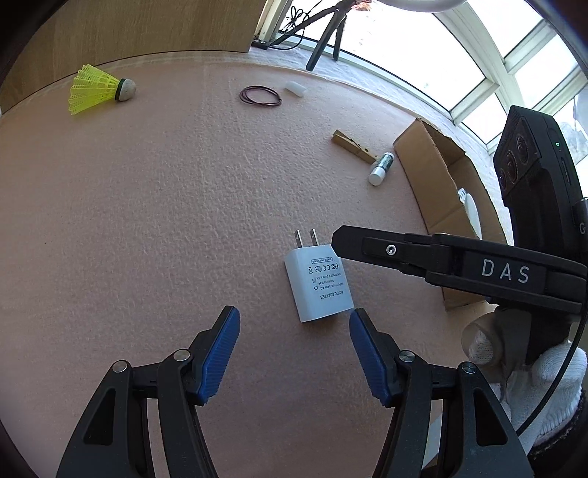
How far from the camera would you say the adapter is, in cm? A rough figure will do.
14 centimetres

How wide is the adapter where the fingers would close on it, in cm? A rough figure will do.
4 centimetres

